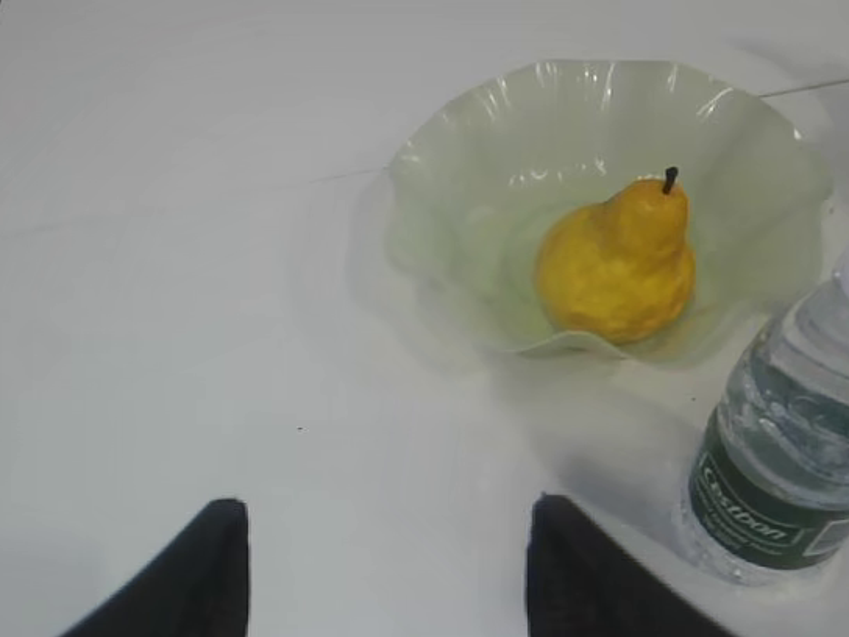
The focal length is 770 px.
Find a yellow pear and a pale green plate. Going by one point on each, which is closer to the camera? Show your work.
Yellow pear: pixel (615, 264), depth ≈ 34.9 cm
Pale green plate: pixel (543, 141), depth ≈ 46.4 cm
Comparison: 34.9 < 46.4
Closer: yellow pear
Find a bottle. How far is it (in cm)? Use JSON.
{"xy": [779, 487], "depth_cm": 24.8}
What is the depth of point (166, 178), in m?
0.527
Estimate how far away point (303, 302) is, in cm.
44.1
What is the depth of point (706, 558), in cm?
31.4
